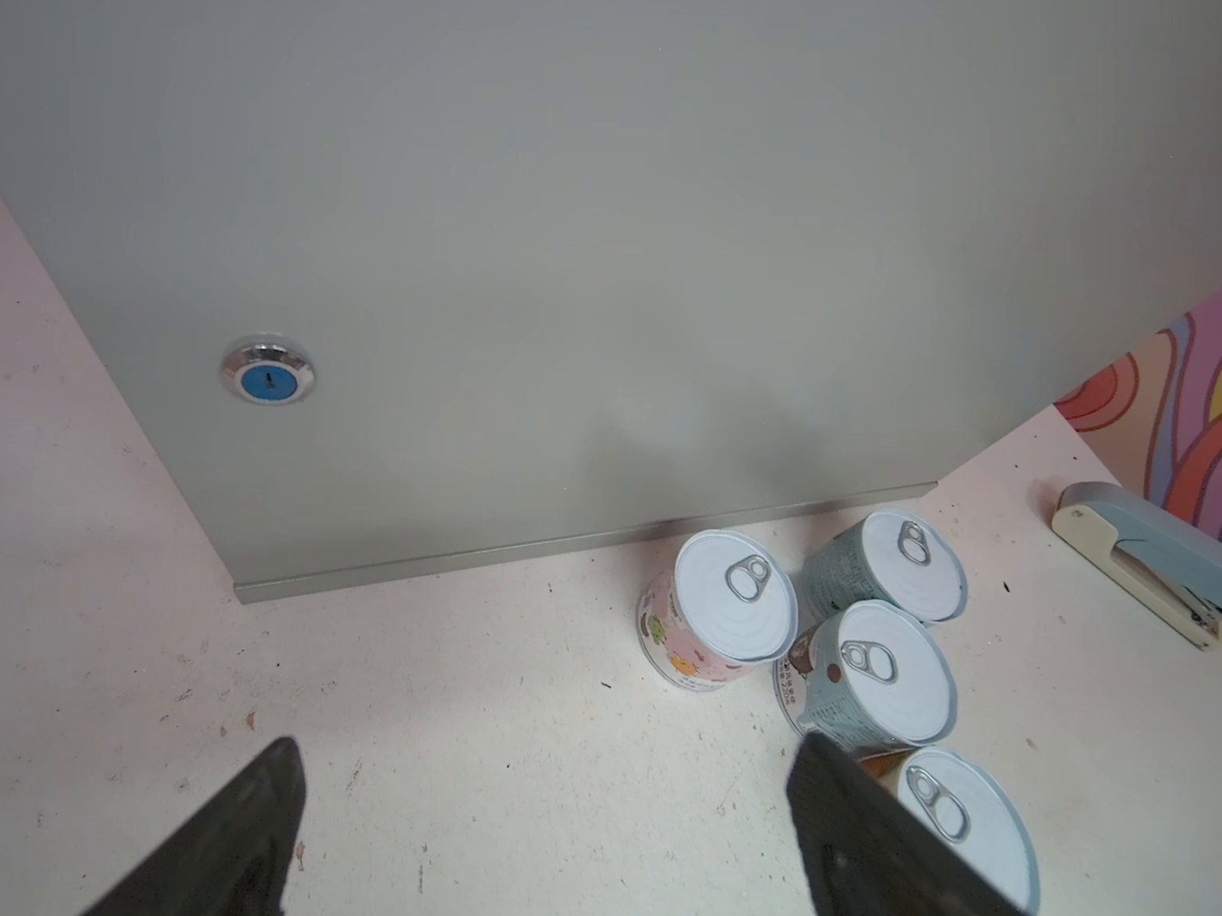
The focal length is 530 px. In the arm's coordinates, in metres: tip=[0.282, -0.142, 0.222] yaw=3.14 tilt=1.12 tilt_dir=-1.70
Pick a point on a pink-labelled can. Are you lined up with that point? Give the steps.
Pink-labelled can: pixel (718, 619)
Going straight down, the gripper lands at: (432, 848)
Offset right in the image ~ 0.138 m
Offset up in the image ~ 0.095 m
Image right, in the arm's axes = (cos(yaw), sin(yaw)) = (cos(3.14), sin(3.14)) = (-1.000, 0.002)
Image up, in the arm's axes = (-sin(yaw), cos(yaw)) = (-0.002, -1.000)
Move = offset right * image right + offset up * image up = 0.138 * (-1.000, 0.002) + 0.095 * (-0.002, -1.000) = (-0.138, -0.095) m
Goal = tip + move = (0.282, -0.142) + (-0.138, -0.095) = (0.144, -0.237) m
Distance to move = sqrt((-0.138)**2 + (-0.095)**2) = 0.168 m
Lined up (within 0.02 m)? 0.168 >= 0.02, so no
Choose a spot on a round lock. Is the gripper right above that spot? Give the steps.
Round lock: pixel (269, 374)
Going straight down, the gripper lands at: (432, 848)
Offset right in the image ~ -0.079 m
Offset up in the image ~ 0.108 m
Image right, in the arm's axes = (cos(yaw), sin(yaw)) = (cos(3.14), sin(3.14)) = (-1.000, 0.002)
Image up, in the arm's axes = (-sin(yaw), cos(yaw)) = (-0.002, -1.000)
Move = offset right * image right + offset up * image up = -0.079 * (-1.000, 0.002) + 0.108 * (-0.002, -1.000) = (0.079, -0.108) m
Goal = tip + move = (0.282, -0.142) + (0.079, -0.108) = (0.361, -0.250) m
Distance to move = sqrt(0.079**2 + (-0.108)**2) = 0.134 m
Lined up (within 0.02 m)? 0.134 >= 0.02, so no
